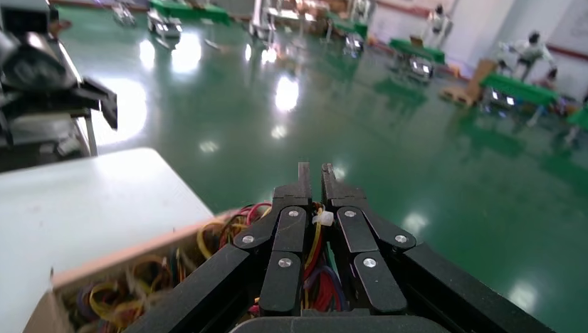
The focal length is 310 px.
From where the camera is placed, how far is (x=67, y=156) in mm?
1669

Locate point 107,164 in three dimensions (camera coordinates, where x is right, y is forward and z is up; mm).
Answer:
(-700, 1163, 6)

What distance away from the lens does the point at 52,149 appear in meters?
1.704

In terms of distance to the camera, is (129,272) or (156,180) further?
(156,180)

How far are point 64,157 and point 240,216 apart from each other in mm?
1525

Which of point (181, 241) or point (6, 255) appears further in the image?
point (6, 255)

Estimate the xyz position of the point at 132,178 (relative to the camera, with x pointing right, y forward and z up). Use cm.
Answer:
(-58.7, 112.2, -4.5)

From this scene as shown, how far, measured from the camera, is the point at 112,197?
1.023 meters

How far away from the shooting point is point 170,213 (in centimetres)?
100.9

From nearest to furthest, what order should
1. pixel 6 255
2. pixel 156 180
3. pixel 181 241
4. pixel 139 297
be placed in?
pixel 139 297 < pixel 181 241 < pixel 6 255 < pixel 156 180

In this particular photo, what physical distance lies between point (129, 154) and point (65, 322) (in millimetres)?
933

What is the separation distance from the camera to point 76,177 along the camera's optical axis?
42.11 inches

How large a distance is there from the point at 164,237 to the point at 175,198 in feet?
1.598

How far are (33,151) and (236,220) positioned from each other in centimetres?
165.5

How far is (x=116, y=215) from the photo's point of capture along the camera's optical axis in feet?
3.141

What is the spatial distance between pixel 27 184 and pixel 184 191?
1.581 feet

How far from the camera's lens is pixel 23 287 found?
710 mm

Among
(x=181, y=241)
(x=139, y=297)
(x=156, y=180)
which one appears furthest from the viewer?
(x=156, y=180)

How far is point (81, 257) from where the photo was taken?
810mm

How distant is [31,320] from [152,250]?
18.2 centimetres

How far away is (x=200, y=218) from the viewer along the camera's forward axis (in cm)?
101.3

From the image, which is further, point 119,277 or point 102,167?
point 102,167

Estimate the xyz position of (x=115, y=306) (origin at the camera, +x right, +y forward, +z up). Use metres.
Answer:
(-0.290, 0.498, -0.228)
